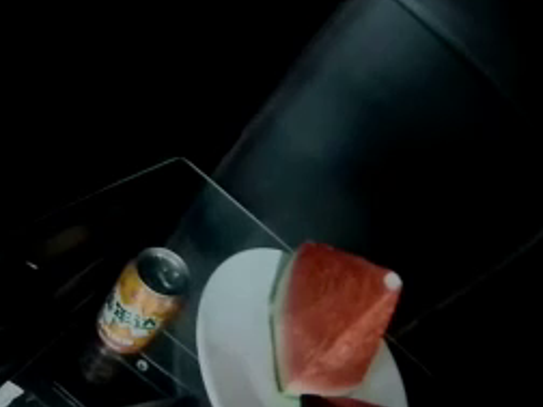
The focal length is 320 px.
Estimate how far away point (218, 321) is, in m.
0.15
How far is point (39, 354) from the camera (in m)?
0.27
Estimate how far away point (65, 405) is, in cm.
27.9
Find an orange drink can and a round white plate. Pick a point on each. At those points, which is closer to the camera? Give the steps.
Orange drink can: at (141, 302), depth: about 27.7 cm
Round white plate: at (242, 365), depth: about 14.5 cm
Depths: 14.5 < 27.7
Closer: round white plate
